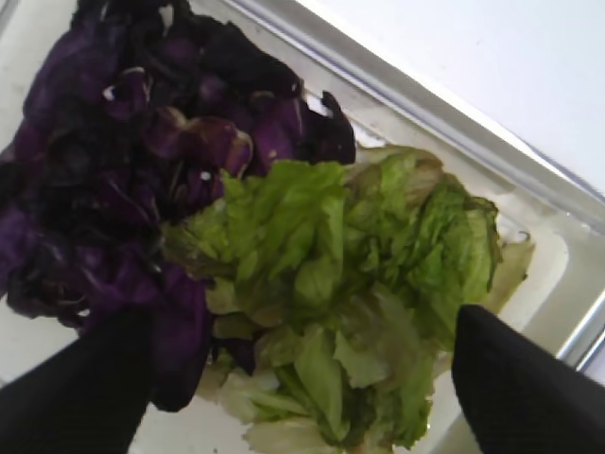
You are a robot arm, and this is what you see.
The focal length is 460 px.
(1) To decrease the gap between the purple cabbage @ 123,143 and the green lettuce @ 318,255 by moving only the purple cabbage @ 123,143, do I sweep it right or left in the image?
Solution: right
(2) If someone looks at a mirrored copy of this photo, which side, left or right, should they search for the purple cabbage @ 123,143?
Solution: right
